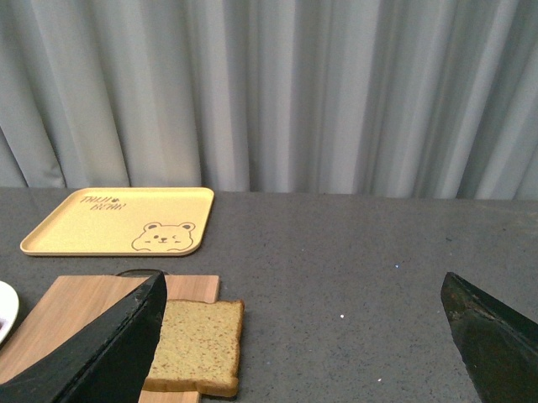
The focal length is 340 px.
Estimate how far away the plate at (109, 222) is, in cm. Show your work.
Actual size ≈ 31.0 cm
Opposite edges: (41, 222), (206, 221)
Size in pixels = √((206 - 41)² + (222 - 221)²) = 165 px
Distance from the camera = focal length · actual size / size in pixels = 340 · 31.0 / 165 = 63.9 cm
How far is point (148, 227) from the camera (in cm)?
62.4
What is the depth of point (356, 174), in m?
0.735
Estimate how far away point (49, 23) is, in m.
0.566
